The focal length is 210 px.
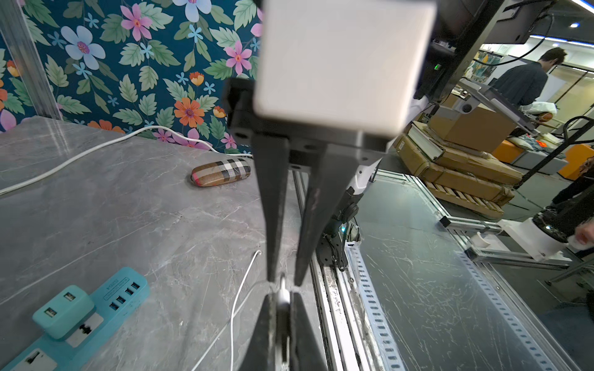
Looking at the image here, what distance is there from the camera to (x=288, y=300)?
8.6 cm

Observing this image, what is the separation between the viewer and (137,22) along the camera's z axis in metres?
0.504

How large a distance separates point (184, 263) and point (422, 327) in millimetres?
491

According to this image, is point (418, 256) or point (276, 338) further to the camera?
point (418, 256)

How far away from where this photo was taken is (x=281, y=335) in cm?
7.2

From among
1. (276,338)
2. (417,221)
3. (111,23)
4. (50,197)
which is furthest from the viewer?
(417,221)

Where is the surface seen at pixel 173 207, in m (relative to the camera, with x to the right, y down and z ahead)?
(-0.258, 0.044, 0.473)

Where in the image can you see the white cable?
(231, 321)

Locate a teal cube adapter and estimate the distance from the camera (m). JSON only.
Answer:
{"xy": [62, 310], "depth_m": 0.245}

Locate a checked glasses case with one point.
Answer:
(222, 172)

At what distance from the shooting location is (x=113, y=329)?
288mm

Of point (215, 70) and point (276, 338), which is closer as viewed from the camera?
point (276, 338)

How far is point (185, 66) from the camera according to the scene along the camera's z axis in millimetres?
570

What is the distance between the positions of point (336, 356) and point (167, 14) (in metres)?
0.770

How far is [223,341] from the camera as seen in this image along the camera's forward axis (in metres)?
0.317

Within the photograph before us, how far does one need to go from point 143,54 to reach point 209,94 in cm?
17.6

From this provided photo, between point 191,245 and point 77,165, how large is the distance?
0.337 metres

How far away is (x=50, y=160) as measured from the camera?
469 mm

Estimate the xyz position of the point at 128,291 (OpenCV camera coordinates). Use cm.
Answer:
(-23.9, 14.8, 31.4)

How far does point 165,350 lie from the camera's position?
0.956 ft

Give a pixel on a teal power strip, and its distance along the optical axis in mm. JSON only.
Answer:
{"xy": [126, 295], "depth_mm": 304}
